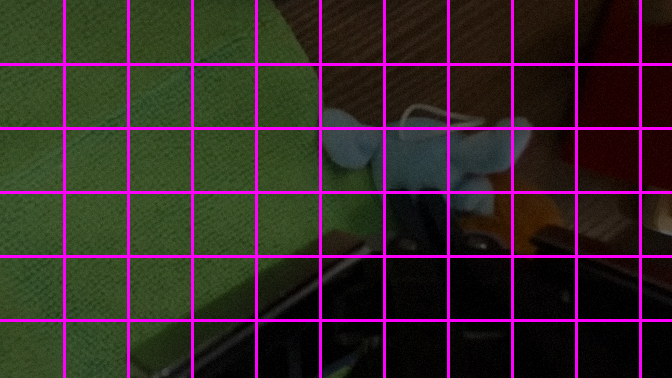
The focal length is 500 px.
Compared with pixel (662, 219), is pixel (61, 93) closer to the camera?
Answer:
Yes
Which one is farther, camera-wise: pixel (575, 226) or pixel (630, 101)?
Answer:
Pixel (575, 226)
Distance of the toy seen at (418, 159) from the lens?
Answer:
16.6 cm
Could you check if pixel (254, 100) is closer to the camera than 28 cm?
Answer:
Yes
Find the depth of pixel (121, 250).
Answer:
17.5 cm
